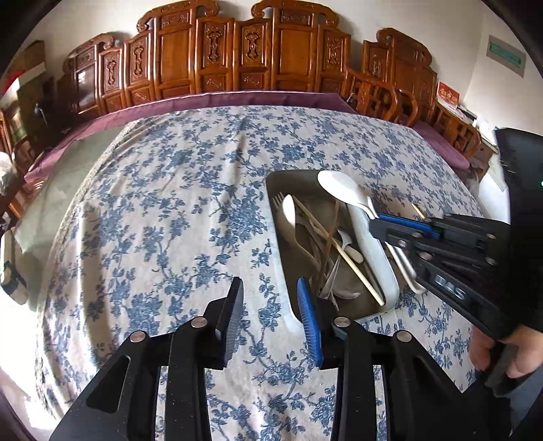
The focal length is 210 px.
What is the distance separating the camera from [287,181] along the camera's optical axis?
29.4 cm

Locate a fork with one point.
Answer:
(278, 198)

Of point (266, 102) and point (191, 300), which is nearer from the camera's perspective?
point (191, 300)

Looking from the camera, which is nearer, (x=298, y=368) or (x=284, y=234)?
(x=298, y=368)

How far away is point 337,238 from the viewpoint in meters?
0.279

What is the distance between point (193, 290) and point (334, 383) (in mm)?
193

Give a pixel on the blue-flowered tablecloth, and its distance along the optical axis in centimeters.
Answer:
(170, 221), 28.6 centimeters

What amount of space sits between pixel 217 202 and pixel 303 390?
27.8 centimetres

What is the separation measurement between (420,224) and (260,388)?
21.5 centimetres

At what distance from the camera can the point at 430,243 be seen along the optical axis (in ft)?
0.364

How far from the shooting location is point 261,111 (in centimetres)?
54.0

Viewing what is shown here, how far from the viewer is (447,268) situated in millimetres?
88

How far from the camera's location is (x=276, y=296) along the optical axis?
23.3cm

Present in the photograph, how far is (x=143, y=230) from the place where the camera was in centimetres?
27.2

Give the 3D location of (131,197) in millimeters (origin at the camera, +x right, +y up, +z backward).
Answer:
(-250, 60, -308)

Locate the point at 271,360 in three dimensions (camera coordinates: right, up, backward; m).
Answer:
(0.000, -0.135, -0.189)

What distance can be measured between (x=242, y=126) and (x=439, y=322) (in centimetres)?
56.9

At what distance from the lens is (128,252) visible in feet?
0.813

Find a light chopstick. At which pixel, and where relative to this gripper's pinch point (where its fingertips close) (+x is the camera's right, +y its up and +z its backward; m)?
[339,248], offset (0.084, 0.014, -0.115)

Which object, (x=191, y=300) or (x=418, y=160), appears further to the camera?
(x=418, y=160)
